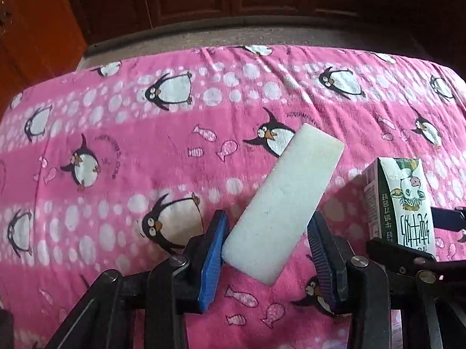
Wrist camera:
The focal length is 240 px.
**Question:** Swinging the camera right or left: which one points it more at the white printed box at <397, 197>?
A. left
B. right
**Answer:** B.

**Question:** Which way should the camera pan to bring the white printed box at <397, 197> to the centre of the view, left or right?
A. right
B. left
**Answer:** A.

